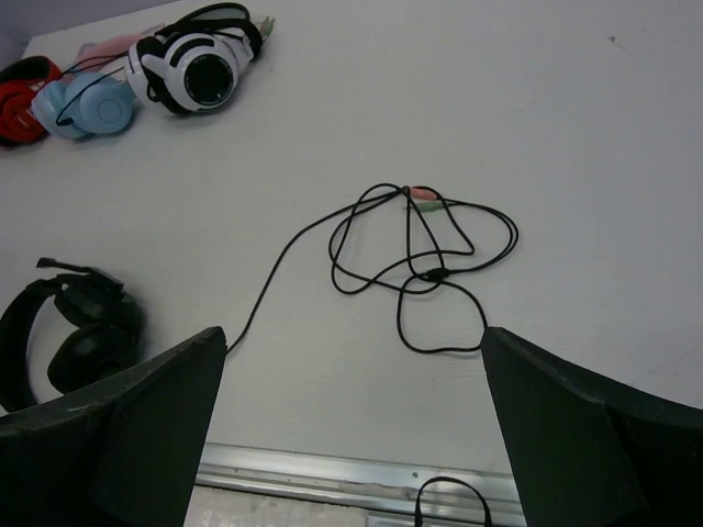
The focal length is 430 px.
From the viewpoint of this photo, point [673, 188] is 390 millimetres away.
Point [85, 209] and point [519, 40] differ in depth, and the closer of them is point [519, 40].
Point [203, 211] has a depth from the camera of 543 millimetres.
